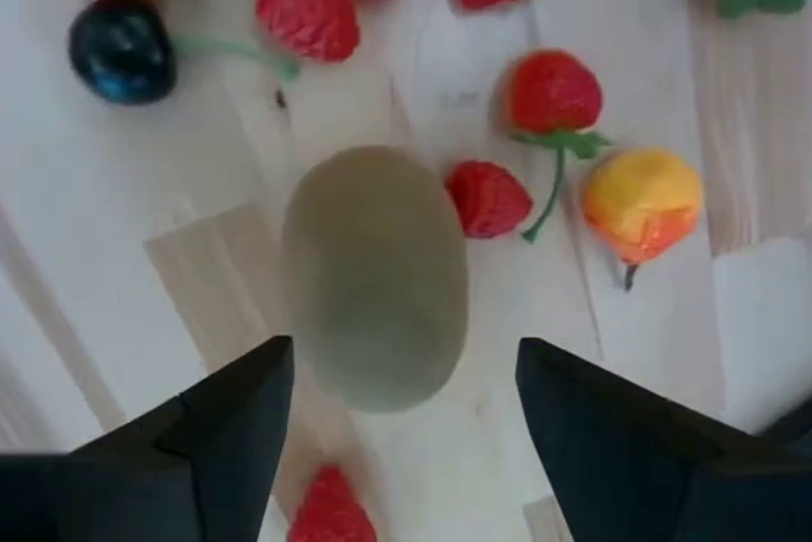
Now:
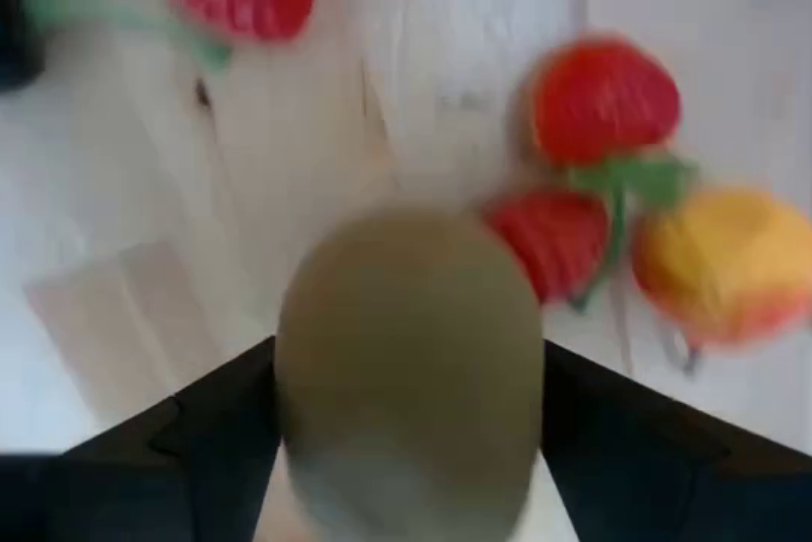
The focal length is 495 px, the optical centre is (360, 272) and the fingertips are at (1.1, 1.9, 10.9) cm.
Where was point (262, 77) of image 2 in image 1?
[323, 86]
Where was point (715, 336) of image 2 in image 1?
[637, 253]
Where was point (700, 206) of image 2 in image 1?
[621, 161]
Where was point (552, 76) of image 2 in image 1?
[516, 76]
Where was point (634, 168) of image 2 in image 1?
[570, 135]
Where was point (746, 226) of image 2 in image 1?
[647, 173]
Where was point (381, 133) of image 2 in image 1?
[404, 120]
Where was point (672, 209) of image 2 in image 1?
[604, 164]
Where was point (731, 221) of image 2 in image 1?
[638, 170]
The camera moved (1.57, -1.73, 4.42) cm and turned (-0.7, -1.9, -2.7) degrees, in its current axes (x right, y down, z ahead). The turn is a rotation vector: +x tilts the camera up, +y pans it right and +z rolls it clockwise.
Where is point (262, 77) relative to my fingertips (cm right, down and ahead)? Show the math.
Same point in image 1: (323, 86)
Lens distortion: small
Without the rotation = (323, 86) rotated by (0.7, 1.9, 2.7) degrees = (348, 78)
Shift in x = 348 - 262 = 86 px
Pixels from centre = 348 - 360 = -12 px
Depth = (focal length × move right - pixels from centre × move ahead) / shift = (495 × 1.57 - (-12) × 4.42) / 86 = (777.15 - (-53.04)) / 86 = 830.19 / 86 = 9.7 cm
Right of the camera = (x - centre x) × depth / focal length = (262 - 360) × 9.7 / 495 = -1.9 cm
Down from the camera = (y - centre y) × depth / focal length = (77 - 272) × 9.7 / 495 = -3.8 cm
Offset = (right, down, depth) - fingertips = (-1.9, -3.8, 9.7) - (1.1, 1.9, 10.9) = (-3.0, -5.7, -1.2) cm
Is that point where the fingertips would close? no
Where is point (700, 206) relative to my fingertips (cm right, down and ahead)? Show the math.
Same point in image 1: (621, 161)
Lens distortion: small
Without the rotation = (621, 161) rotated by (0.7, 1.9, 2.7) degrees = (648, 166)
Shift in x = 648 - 700 = -52 px
Pixels from centre = 648 - 360 = 288 px
Depth = (focal length × move right - pixels from centre × move ahead) / shift = (495 × 1.57 - 288 × 4.42) / (-52) = (777.15 - 1272.96) / (-52) = -495.81 / (-52) = 9.5 cm
Right of the camera = (x - centre x) × depth / focal length = (700 - 360) × 9.5 / 495 = 6.5 cm
Down from the camera = (y - centre y) × depth / focal length = (206 - 272) × 9.5 / 495 = -1.3 cm
Offset = (right, down, depth) - fingertips = (6.5, -1.3, 9.5) - (1.1, 1.9, 10.9) = (5.4, -3.2, -1.4) cm
Is that point where the fingertips would close? no
